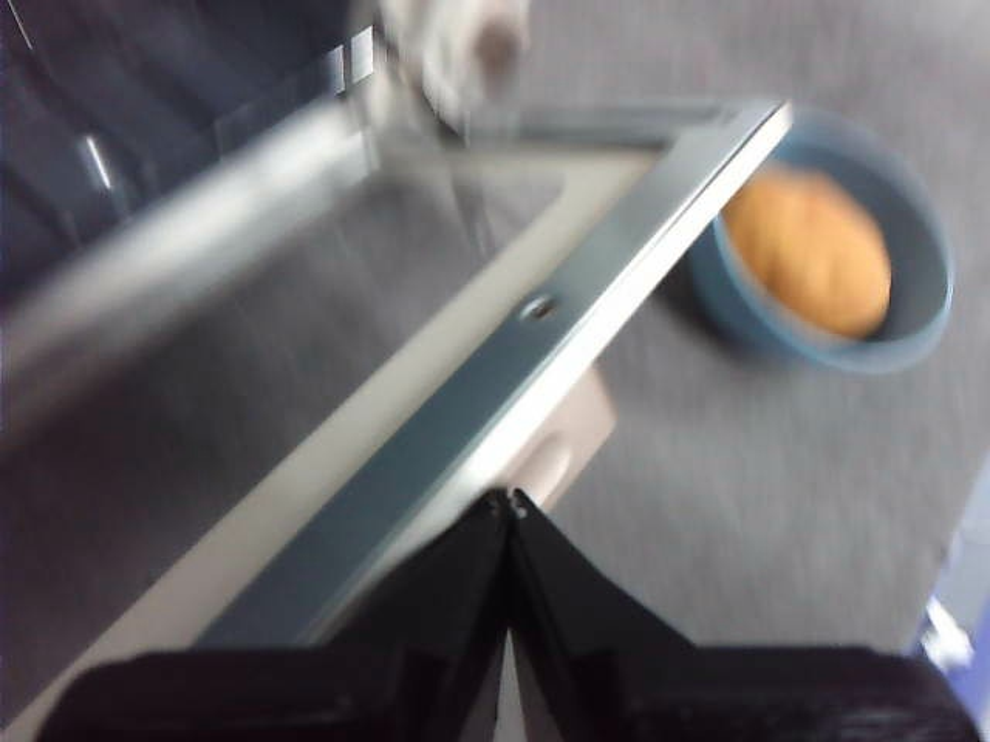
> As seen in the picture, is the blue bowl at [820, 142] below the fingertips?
no
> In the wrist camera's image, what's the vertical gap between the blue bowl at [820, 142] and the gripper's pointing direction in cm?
up 5.5
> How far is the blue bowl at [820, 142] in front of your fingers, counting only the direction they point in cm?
26.1
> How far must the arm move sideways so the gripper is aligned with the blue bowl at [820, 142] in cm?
right 15.4
